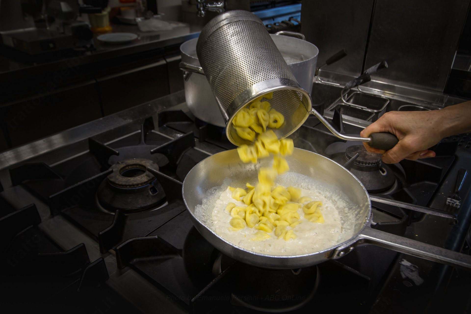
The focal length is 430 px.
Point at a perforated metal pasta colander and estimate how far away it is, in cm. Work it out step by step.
Position in the image: (254, 75)
Opposite edges: (203, 29), (388, 148)
Apparent size = √((388 - 203)² + (148 - 29)²) = 220 px
Real size ≈ 38.8 cm
Depth = focal length · real size / apparent size = 430 · 38.8 / 220 = 75.8 cm
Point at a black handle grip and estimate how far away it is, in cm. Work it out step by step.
Position in the image: (383, 140)
Opposite edges: (370, 141), (398, 141)
Apparent size = 398 - 370 = 28 px
Real size ≈ 5.5 cm
Depth = focal length · real size / apparent size = 430 · 5.5 / 28 = 84.5 cm
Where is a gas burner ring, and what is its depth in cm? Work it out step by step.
Position in the image: (132, 173)
Opposite edges: (107, 178), (158, 167)
Apparent size = √((158 - 107)² + (178 - 167)²) = 52 px
Real size ≈ 10.8 cm
Depth = focal length · real size / apparent size = 430 · 10.8 / 52 = 89.3 cm
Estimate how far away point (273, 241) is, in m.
0.763
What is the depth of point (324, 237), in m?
0.774
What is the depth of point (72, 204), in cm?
83.5
